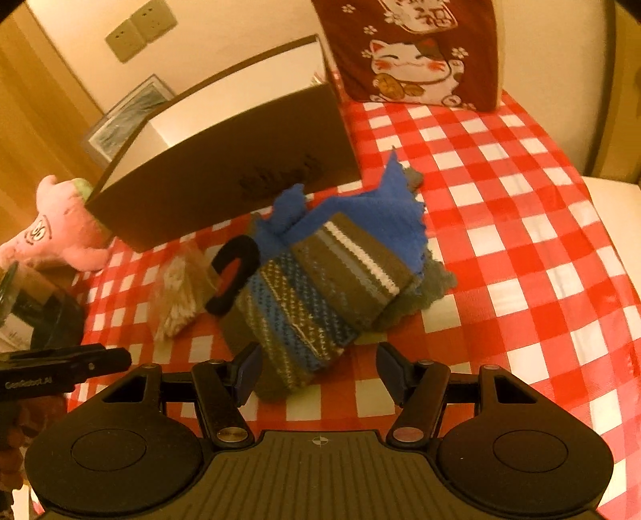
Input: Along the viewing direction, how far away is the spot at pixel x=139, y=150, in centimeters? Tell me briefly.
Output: Seen from the camera, the spot at pixel x=139, y=150 lies at a depth of 40.9 cm.
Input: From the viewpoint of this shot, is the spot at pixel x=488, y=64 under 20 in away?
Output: yes
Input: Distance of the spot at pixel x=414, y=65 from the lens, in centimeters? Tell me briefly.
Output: Seen from the camera, the spot at pixel x=414, y=65 lies at a depth of 29.4 cm.
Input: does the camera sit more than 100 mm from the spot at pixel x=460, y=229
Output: yes
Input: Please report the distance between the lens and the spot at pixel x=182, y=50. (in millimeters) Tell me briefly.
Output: Along the camera's viewing axis, the spot at pixel x=182, y=50 is 442 mm out.
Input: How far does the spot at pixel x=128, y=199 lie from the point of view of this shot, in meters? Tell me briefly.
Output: Seen from the camera, the spot at pixel x=128, y=199 lies at a depth of 0.299 m.
